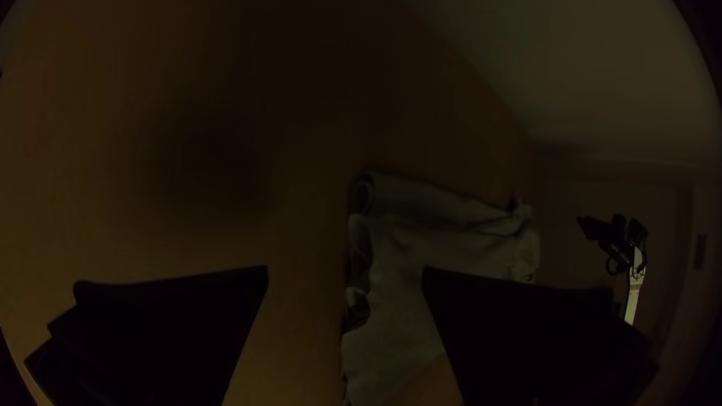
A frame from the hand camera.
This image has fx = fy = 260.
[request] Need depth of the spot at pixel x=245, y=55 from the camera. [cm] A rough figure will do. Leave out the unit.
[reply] 13
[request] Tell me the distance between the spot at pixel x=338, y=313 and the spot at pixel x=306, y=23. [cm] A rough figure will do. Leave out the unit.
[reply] 22
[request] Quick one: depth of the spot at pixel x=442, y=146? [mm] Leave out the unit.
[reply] 269
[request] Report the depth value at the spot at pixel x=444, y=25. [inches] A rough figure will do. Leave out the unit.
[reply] 11
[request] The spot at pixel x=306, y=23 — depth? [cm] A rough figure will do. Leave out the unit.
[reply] 15
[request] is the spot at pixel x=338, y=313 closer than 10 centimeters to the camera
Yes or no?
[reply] no
